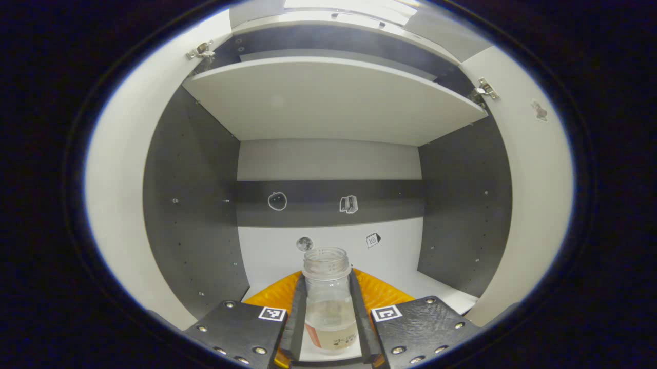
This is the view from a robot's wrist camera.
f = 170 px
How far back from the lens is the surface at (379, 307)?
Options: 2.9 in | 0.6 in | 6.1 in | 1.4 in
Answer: 2.9 in
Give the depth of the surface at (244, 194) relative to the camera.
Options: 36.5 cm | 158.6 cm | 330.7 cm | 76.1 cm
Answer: 36.5 cm
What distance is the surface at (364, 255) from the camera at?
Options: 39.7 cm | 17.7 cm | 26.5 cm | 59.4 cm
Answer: 39.7 cm
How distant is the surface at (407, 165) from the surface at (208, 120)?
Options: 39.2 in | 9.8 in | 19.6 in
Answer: 19.6 in
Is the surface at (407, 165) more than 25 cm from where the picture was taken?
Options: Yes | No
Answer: Yes
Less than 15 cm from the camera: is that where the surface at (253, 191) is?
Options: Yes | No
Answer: No
